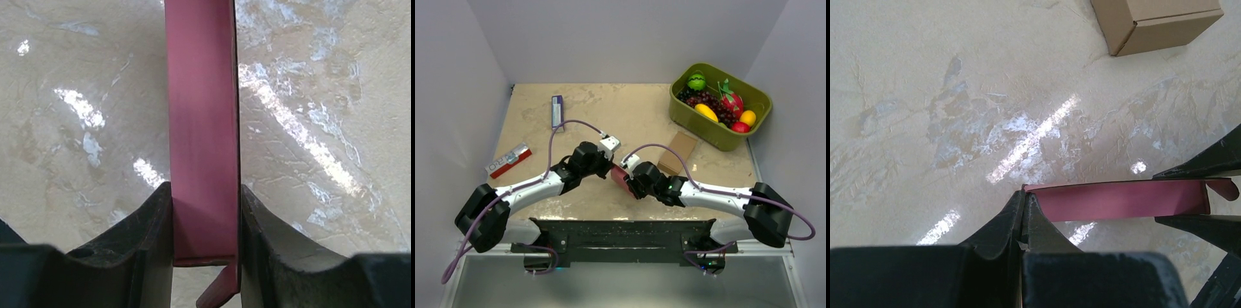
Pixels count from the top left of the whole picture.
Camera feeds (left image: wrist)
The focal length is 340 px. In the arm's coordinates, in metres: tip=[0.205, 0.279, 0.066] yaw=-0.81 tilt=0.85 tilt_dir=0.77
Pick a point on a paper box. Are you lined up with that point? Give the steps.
Paper box: pixel (202, 109)
Going straight down, the gripper lands at: (205, 189)
Gap right in the image ~ -0.001 m
Gap up in the image ~ 0.033 m
Image right, in the arm's axes = (cos(yaw), sin(yaw)) = (cos(-0.81), sin(-0.81)) = (0.689, -0.724)
Image up, in the arm's axes = (-sin(yaw), cos(yaw)) = (0.724, 0.689)
Move = gap right * image right + gap up * image up = -0.001 * (0.689, -0.724) + 0.033 * (0.724, 0.689) = (0.023, 0.023) m
Goal = tip + move = (0.205, 0.279) + (0.023, 0.023) = (0.228, 0.302) m
Distance to move = sqrt(0.023**2 + 0.023**2) = 0.033 m
Lined up (within 0.02 m)? 0.033 >= 0.02, so no
